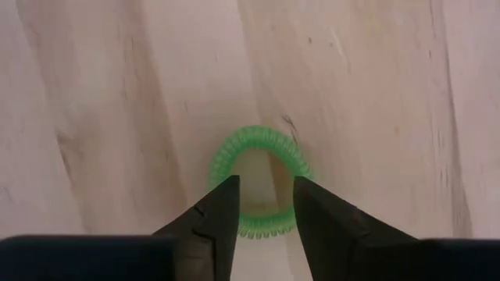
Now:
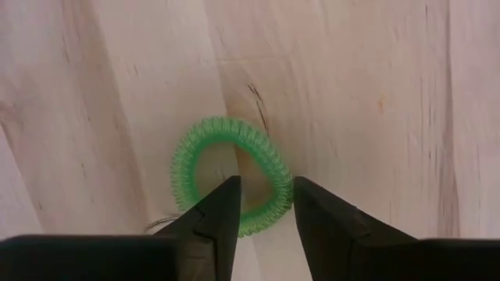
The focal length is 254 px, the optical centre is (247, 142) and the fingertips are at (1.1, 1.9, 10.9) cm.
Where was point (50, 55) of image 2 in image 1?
[110, 95]
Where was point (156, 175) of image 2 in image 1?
[199, 189]
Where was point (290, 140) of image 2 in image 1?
[319, 160]
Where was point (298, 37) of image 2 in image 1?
[325, 78]
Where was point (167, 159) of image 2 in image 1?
[207, 171]
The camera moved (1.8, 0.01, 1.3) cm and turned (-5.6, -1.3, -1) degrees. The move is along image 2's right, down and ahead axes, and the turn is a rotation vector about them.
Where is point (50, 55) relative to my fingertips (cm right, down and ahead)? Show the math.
Same point in image 1: (110, 95)
Lens distortion: small
Without the rotation = (110, 95) rotated by (5.6, 1.3, 1) degrees = (115, 67)
Shift in x = 115 - 50 = 65 px
Pixels from centre = 115 - 247 = -132 px
Depth = (focal length * move right - pixels from centre * move ahead) / shift = (254 * 1.8 - (-132) * 1.3) / 65 = (457.2 - (-171.6)) / 65 = 628.8 / 65 = 9.7 cm
Right of the camera = (x - centre x) * depth / focal length = (50 - 247) * 9.7 / 254 = -7.5 cm
Down from the camera = (y - centre y) * depth / focal length = (55 - 142) * 9.7 / 254 = -3.3 cm
Offset = (right, down, depth) - fingertips = (-7.5, -3.3, 9.7) - (1.1, 1.9, 10.9) = (-8.6, -5.2, -1.2) cm
Is that point where the fingertips would close? no
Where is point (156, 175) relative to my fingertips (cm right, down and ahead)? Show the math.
Same point in image 1: (199, 189)
Lens distortion: small
Without the rotation = (199, 189) rotated by (5.6, 1.3, 1) degrees = (205, 163)
Shift in x = 205 - 156 = 49 px
Pixels from centre = 205 - 247 = -42 px
Depth = (focal length * move right - pixels from centre * move ahead) / shift = (254 * 1.8 - (-42) * 1.3) / 49 = (457.2 - (-54.6)) / 49 = 511.8 / 49 = 10.4 cm
Right of the camera = (x - centre x) * depth / focal length = (156 - 247) * 10.4 / 254 = -3.7 cm
Down from the camera = (y - centre y) * depth / focal length = (175 - 142) * 10.4 / 254 = 1.4 cm
Offset = (right, down, depth) - fingertips = (-3.7, 1.4, 10.4) - (1.1, 1.9, 10.9) = (-4.8, -0.5, -0.5) cm
Is that point where the fingertips would close? maybe
